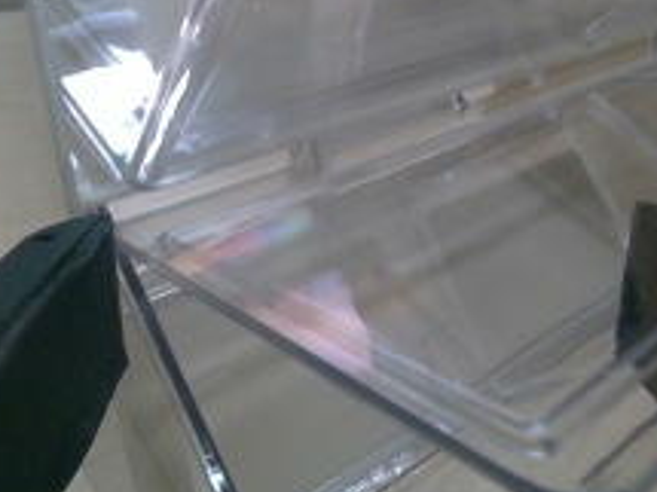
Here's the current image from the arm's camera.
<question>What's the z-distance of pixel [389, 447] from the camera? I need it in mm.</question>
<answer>226 millimetres</answer>
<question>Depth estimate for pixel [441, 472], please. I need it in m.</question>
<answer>0.225 metres</answer>
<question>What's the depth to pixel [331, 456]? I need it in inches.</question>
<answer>8.7 inches</answer>
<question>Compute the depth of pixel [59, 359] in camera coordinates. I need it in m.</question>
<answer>0.078 metres</answer>
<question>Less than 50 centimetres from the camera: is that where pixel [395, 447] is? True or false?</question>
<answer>True</answer>
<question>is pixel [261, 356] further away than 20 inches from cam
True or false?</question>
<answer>False</answer>
